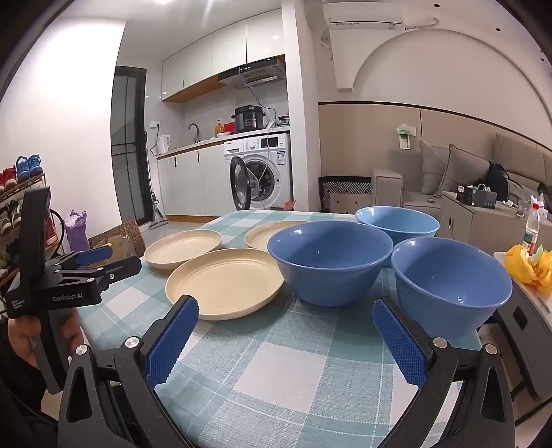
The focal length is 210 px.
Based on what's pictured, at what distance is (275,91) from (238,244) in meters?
2.16

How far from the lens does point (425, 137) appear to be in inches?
60.56

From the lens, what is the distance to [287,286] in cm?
32.4

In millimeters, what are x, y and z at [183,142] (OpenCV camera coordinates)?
(-1461, -1364, 2529)

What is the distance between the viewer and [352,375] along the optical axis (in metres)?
0.17

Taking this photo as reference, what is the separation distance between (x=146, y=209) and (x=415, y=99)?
3247mm

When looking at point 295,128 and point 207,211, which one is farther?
point 207,211

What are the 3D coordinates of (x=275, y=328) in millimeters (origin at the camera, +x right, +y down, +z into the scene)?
(-13, 111, 243)

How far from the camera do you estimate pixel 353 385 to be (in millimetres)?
157

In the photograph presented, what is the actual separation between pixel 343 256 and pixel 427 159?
5.527ft

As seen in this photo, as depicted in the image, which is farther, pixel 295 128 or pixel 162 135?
pixel 162 135

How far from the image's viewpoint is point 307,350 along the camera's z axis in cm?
20.7

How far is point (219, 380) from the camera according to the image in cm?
16.9

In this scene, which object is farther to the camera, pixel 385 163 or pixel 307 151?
pixel 385 163

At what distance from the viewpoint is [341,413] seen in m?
0.13

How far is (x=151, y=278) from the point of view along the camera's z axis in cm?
35.7

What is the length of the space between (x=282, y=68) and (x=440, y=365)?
2.33 metres
